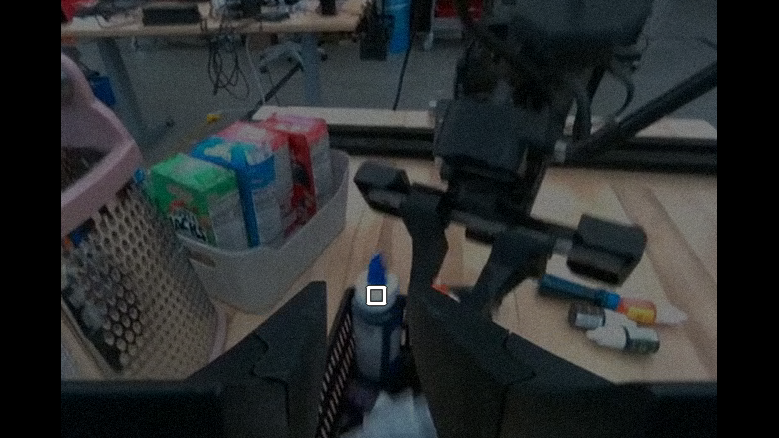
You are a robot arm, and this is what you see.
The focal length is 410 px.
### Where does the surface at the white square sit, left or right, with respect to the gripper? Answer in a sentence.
To line up with the surface at the white square, the gripper must shift right.

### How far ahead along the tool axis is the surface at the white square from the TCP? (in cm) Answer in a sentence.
Projected onto the approach axis, the distance from the fingertips to the surface at the white square comes to 14.0 centimetres.

